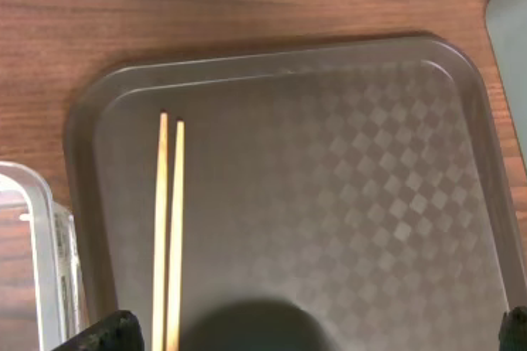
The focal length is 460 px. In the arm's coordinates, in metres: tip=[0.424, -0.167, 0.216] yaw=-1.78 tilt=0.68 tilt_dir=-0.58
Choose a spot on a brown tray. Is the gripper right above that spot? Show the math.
Brown tray: pixel (354, 278)
Spot straight below the gripper: (223, 275)
Offset right in the image ≈ 0.091 m
Offset up in the image ≈ -0.002 m
Image right, in the arm's axes = (cos(yaw), sin(yaw)) = (cos(-1.78), sin(-1.78)) = (-0.208, -0.978)
Image up, in the arm's axes = (-sin(yaw), cos(yaw)) = (0.978, -0.208)
Move = offset right · image right + offset up · image up = 0.091 · (-0.208, -0.978) + (-0.002) · (0.978, -0.208) = (-0.021, -0.089) m
Goal = tip + move = (0.424, -0.167) + (-0.021, -0.089) = (0.403, -0.256) m
Distance to move = √((-0.021)² + (-0.089)²) = 0.091 m
Lined up (within 0.02 m)? 0.091 ≥ 0.02, so no
